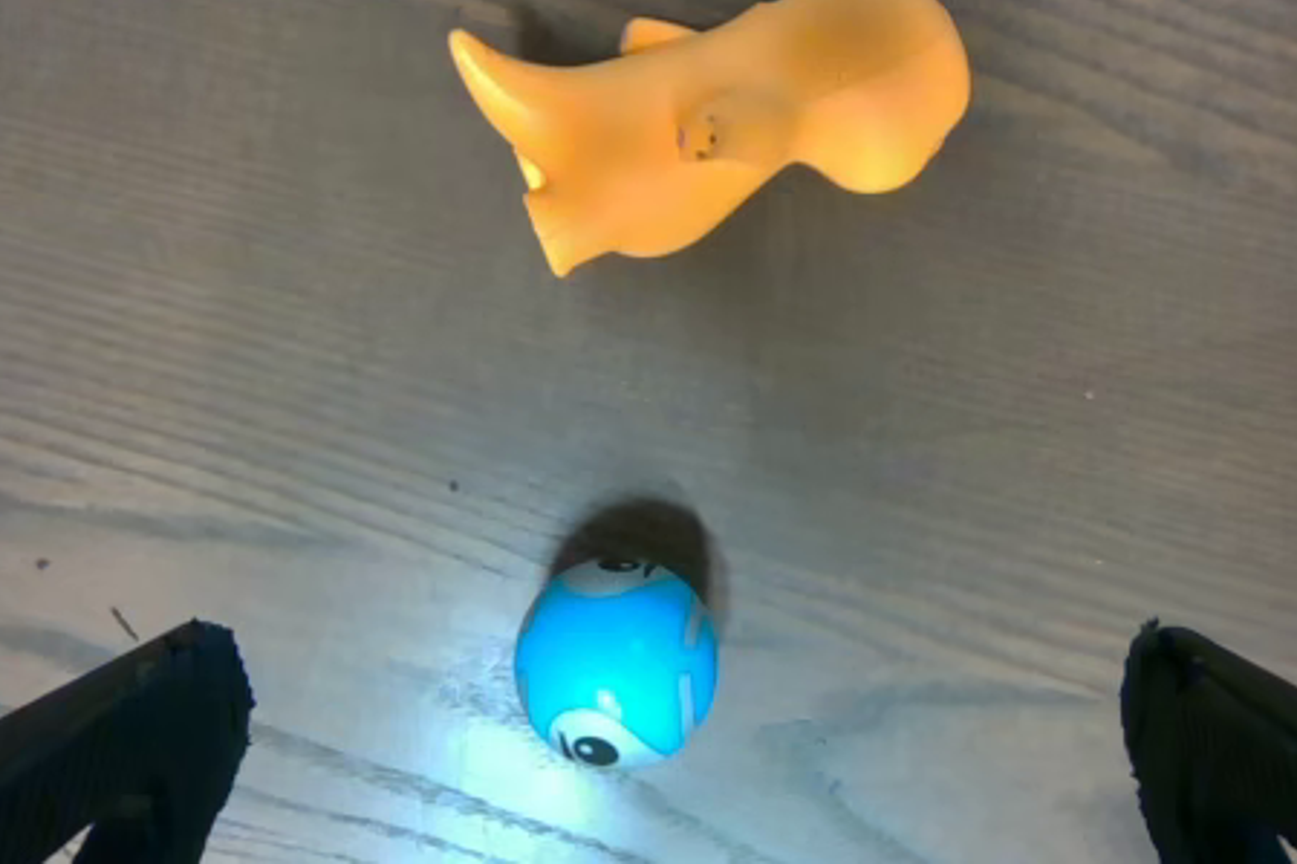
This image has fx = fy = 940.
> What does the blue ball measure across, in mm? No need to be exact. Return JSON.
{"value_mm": 56}
